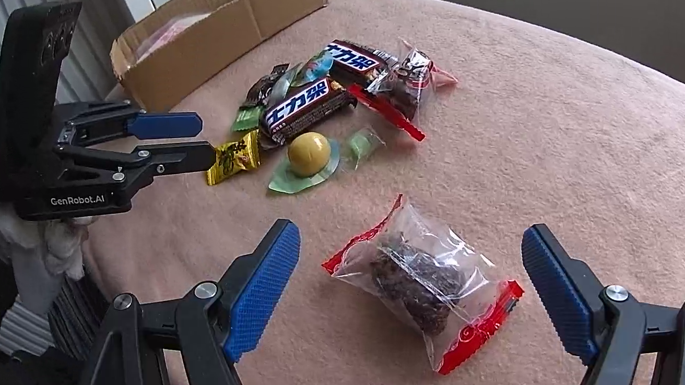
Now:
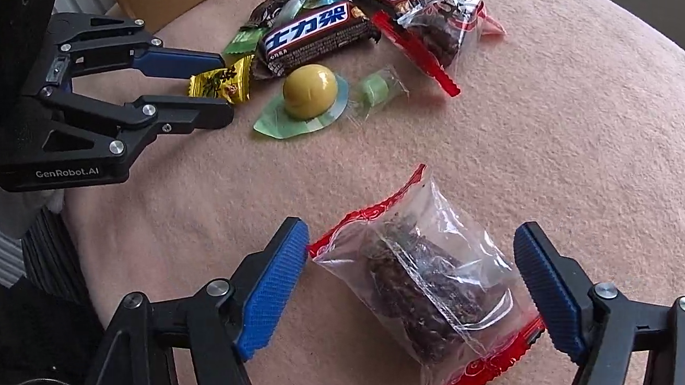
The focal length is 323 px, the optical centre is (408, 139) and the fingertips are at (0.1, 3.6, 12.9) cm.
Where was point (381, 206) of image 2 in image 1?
[375, 229]
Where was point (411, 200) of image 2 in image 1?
[396, 220]
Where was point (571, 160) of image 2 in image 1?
[522, 172]
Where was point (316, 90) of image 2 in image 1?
[314, 152]
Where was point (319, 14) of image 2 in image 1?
[305, 90]
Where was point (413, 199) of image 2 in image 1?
[397, 218]
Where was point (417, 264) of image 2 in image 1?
[405, 259]
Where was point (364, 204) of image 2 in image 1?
[363, 230]
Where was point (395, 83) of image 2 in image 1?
[374, 138]
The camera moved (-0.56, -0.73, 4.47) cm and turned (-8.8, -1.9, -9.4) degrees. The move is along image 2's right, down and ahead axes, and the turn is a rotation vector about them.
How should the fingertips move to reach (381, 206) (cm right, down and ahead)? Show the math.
In image 1: (375, 229)
Lens distortion: too large to triangulate
Estimated depth ~ 11.8 cm
Right of the camera = (x - centre x) * depth / focal length = (381 - 408) * 11.8 / 323 = -1.0 cm
Down from the camera = (y - centre y) * depth / focal length = (206 - 139) * 11.8 / 323 = 2.4 cm
From the fingertips = (right, down, depth) - fingertips = (-1.0, 2.4, 11.8) - (0.1, 3.6, 12.9) = (-1.1, -1.2, -1.1) cm
If I closed now, would that point be between the fingertips? maybe
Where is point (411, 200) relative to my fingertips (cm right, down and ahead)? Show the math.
In image 1: (396, 220)
Lens distortion: small
Without the rotation = (396, 220) rotated by (8.8, 1.9, 9.4) degrees = (398, 167)
Disparity in y = 167 - 200 = -33 px
Pixels from centre = 167 - 139 = 28 px
Depth = (focal length * move down - pixels from centre * move ahead) / disparity = (323 * (-0.73) - 28 * 4.47) / (-33) = (-235.79 - 125.16) / (-33) = -360.95 / (-33) = 10.9 cm
Right of the camera = (x - centre x) * depth / focal length = (411 - 408) * 10.9 / 323 = 0.1 cm
Down from the camera = (y - centre y) * depth / focal length = (200 - 139) * 10.9 / 323 = 2.1 cm
From the fingertips = (right, down, depth) - fingertips = (0.1, 2.1, 10.9) - (0.1, 3.6, 12.9) = (0.0, -1.5, -2.0) cm
If I closed now, would that point be between the fingertips? no
